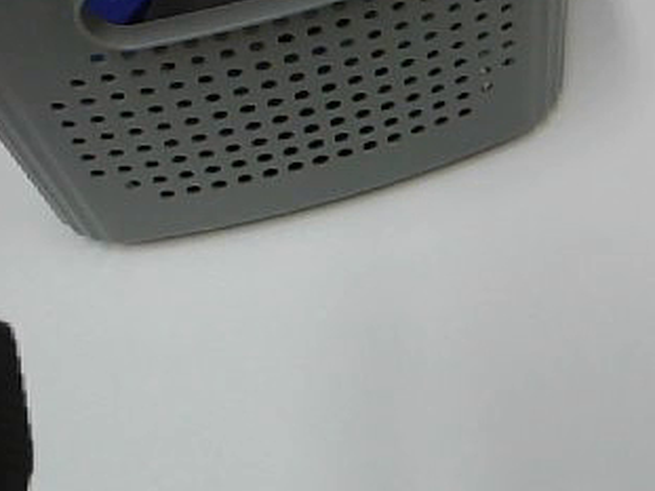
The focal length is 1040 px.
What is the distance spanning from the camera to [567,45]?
478mm

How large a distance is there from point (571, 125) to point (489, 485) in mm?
165

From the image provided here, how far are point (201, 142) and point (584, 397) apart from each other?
0.169m

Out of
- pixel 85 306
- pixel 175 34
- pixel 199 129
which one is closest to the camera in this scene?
pixel 175 34

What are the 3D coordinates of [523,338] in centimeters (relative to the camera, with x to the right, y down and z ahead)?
(7.5, 3.5, 39.9)

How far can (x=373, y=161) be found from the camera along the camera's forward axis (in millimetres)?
424

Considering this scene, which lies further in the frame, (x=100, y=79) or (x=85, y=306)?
(x=85, y=306)

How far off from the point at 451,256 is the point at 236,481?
118mm

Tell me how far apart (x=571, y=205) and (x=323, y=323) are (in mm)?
113

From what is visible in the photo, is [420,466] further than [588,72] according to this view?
No

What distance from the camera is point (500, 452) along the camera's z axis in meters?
0.377

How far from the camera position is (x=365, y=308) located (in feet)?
1.375

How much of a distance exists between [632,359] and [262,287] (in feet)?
0.489

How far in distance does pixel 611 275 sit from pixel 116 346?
19.7 cm

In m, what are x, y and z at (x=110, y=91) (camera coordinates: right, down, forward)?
(-0.075, -0.053, 0.364)

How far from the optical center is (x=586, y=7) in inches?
19.30

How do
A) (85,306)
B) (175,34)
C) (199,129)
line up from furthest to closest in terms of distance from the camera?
(85,306) > (199,129) > (175,34)

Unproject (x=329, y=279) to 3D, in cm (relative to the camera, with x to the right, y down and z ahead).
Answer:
(0.1, 1.3, 42.9)

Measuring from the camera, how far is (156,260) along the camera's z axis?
1.476 feet

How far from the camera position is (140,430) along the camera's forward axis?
1.338ft

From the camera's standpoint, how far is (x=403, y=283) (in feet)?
1.384

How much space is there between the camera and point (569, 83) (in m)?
0.465
